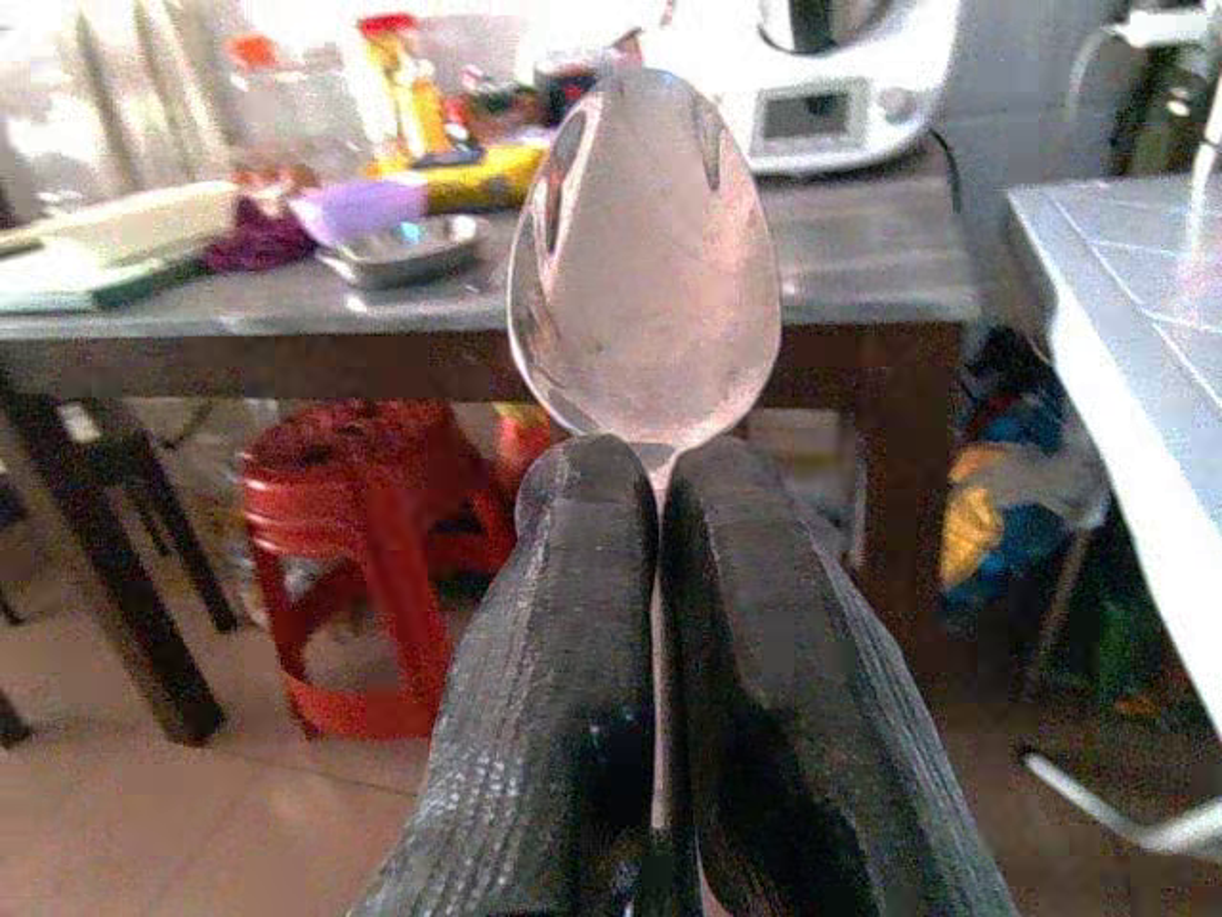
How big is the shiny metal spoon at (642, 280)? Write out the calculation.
True size ≈ 4.9 cm
Opposite edges: (538, 399), (746, 162)
Size in pixels = √((746 - 538)² + (399 - 162)²) = 315 px
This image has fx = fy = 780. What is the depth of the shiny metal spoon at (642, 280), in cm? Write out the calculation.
Distance from the camera = focal length × true size / size in pixels = 780 × 4.9 / 315 = 12.1 cm
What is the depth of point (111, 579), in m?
1.031
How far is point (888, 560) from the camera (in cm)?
59.2
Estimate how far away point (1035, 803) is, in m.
0.901
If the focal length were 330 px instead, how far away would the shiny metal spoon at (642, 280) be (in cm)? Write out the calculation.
Distance from the camera = focal length × true size / size in pixels = 330 × 4.9 / 315 = 5.1 cm
